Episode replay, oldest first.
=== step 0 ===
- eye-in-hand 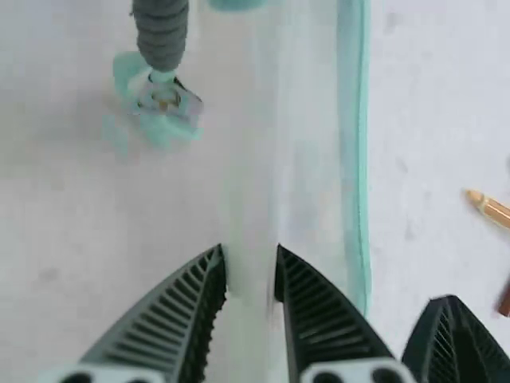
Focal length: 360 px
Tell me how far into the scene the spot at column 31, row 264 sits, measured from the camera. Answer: approx. 7.8 inches
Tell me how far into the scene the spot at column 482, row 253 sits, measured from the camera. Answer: approx. 10.4 inches
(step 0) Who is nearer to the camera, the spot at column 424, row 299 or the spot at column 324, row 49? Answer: the spot at column 324, row 49
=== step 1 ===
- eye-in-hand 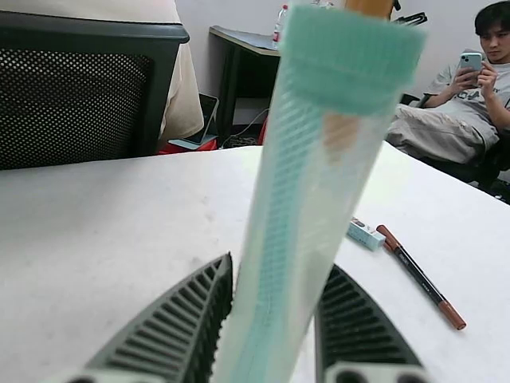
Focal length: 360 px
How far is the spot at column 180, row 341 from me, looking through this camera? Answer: approx. 3.8 inches
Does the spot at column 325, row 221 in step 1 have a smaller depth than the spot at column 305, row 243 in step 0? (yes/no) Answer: yes
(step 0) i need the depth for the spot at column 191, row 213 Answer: approx. 8.3 inches
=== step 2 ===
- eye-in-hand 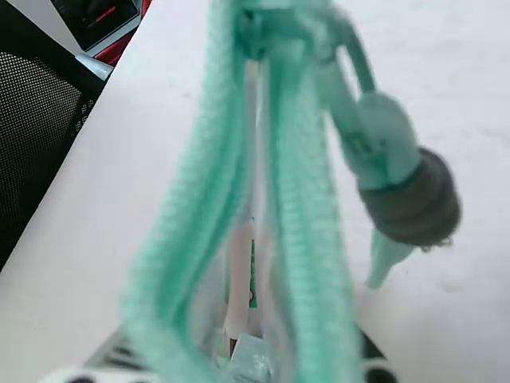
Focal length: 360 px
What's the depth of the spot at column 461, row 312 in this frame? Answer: approx. 6.9 inches
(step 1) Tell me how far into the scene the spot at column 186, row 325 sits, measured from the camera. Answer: approx. 4.0 inches
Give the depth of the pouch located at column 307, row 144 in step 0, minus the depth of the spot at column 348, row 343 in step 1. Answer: 4.5 inches
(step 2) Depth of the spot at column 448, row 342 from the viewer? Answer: approx. 6.8 inches
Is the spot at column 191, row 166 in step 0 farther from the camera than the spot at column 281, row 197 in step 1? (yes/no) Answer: yes
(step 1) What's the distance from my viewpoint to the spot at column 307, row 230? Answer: approx. 4.3 inches
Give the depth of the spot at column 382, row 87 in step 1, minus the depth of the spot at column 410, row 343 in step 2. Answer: -3.5 inches
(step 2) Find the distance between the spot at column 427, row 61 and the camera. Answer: approx. 8.4 inches
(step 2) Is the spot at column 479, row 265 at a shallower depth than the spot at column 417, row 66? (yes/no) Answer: yes
